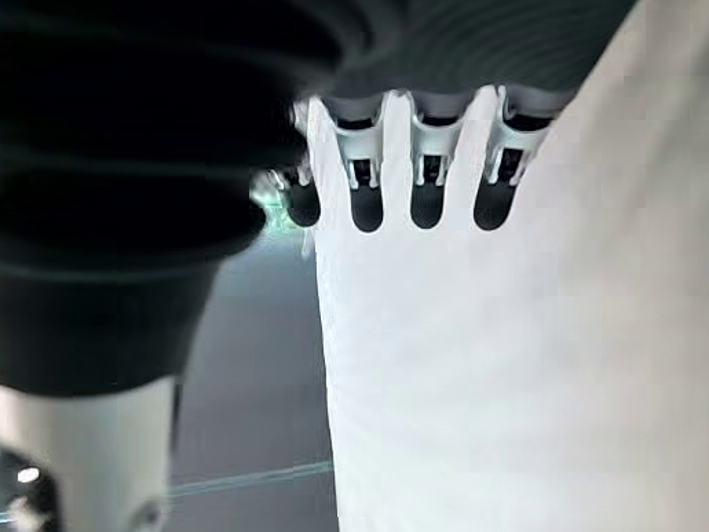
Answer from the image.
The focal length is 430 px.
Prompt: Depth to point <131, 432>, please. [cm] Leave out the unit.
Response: 8.0

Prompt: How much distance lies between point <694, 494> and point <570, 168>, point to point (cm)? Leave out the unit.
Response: 17.5

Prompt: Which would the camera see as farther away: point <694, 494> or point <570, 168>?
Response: point <570, 168>

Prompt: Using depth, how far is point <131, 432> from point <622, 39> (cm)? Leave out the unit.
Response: 25.9

